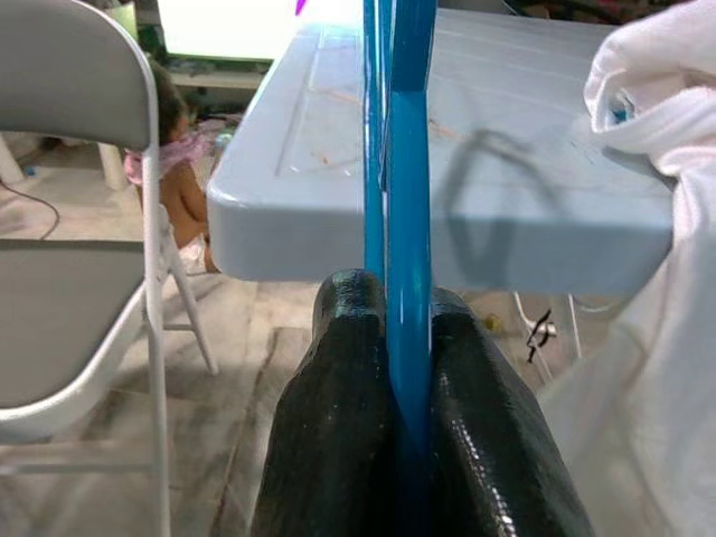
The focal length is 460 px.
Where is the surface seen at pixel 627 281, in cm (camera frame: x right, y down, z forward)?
(13.6, 0.6, 23.2)

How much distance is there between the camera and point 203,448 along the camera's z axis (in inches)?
34.97

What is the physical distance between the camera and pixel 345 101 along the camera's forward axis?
0.33m

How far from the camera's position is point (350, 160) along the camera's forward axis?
25.2 centimetres

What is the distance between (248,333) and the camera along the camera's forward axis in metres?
1.11

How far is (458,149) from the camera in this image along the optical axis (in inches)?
10.34

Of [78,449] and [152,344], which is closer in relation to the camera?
[152,344]

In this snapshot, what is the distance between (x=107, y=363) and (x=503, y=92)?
541 millimetres

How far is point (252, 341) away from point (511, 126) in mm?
914

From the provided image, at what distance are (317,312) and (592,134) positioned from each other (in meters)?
0.27

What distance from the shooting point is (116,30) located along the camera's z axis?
0.64 m

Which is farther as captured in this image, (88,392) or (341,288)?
(88,392)

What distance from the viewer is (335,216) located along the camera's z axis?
217mm

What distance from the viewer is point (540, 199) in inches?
8.80

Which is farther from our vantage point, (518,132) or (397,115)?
(518,132)

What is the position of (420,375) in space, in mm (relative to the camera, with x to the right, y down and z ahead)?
(8, 15, 63)

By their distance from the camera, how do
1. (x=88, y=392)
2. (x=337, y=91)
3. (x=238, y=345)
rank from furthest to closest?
1. (x=238, y=345)
2. (x=88, y=392)
3. (x=337, y=91)

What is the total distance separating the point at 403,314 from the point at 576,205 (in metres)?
0.19

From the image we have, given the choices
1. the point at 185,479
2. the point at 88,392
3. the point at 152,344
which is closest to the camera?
the point at 88,392

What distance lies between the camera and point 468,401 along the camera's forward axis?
0.195 ft

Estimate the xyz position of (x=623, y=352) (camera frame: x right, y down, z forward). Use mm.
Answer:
(137, 44, 238)

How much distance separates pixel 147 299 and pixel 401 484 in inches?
26.67
